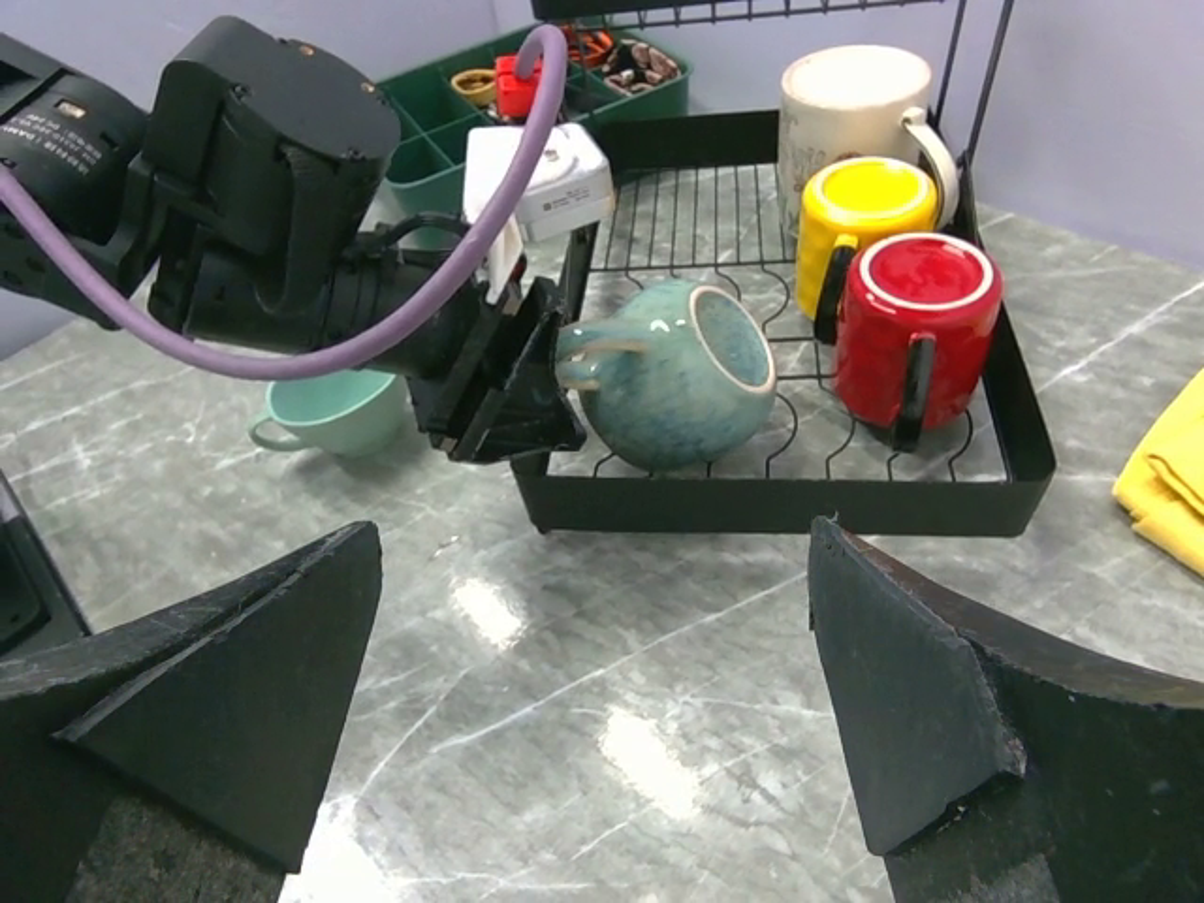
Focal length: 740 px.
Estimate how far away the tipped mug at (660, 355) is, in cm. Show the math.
True span ≈ 10.2 cm
Endpoints: (632, 296), (710, 461)
Span in the image = √((710 − 632)² + (461 − 296)²) = 183 px
Depth = focal length × true span ÷ span in the image = 740 × 10.2 ÷ 183 = 41.2 cm
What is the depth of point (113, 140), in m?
0.251
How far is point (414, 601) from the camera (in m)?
0.449
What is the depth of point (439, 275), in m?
0.241
